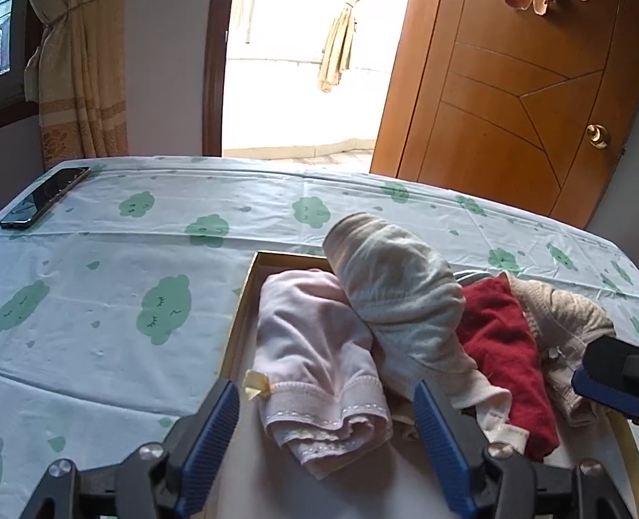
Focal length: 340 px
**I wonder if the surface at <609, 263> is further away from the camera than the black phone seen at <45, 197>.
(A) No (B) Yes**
(B)

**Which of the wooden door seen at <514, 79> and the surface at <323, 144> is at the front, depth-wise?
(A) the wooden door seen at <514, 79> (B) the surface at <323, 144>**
(A)

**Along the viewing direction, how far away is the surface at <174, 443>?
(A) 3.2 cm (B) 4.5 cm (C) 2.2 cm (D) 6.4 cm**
(D)

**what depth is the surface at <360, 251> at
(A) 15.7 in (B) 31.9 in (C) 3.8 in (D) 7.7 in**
(D)

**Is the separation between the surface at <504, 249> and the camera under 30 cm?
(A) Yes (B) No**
(B)

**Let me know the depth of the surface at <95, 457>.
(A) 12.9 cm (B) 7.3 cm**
(A)

